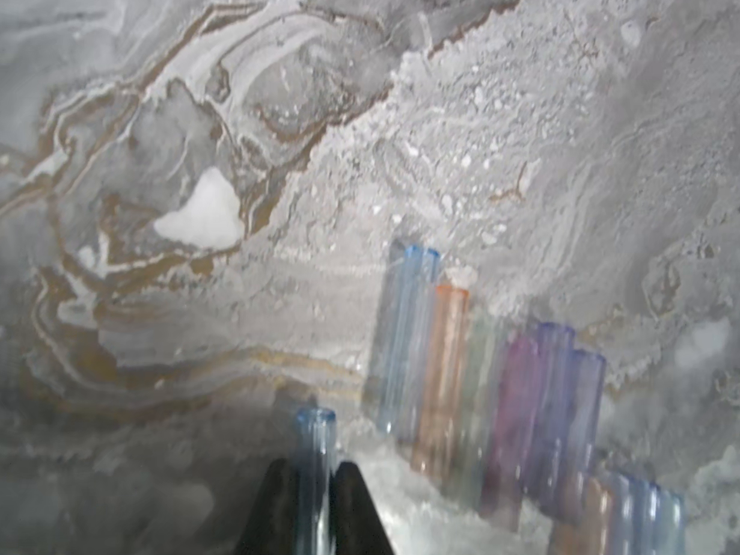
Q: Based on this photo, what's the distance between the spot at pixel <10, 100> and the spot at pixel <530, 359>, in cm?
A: 14.9 cm
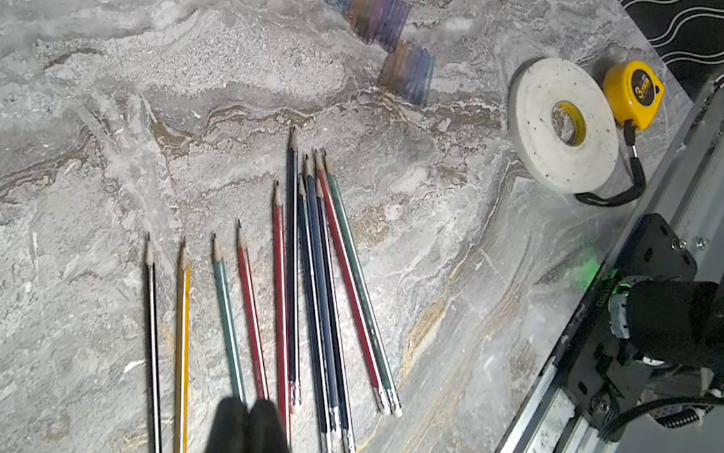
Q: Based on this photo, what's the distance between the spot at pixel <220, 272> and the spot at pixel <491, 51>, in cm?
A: 32.1 cm
